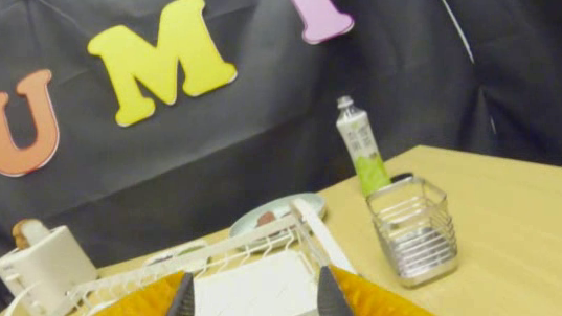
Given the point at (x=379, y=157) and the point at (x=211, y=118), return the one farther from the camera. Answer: the point at (x=211, y=118)
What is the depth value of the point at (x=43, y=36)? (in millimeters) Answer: 720 millimetres
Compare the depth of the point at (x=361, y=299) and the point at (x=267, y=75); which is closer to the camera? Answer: the point at (x=361, y=299)
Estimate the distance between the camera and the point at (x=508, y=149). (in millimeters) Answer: 925 millimetres
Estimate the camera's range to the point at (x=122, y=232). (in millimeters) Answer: 825 millimetres
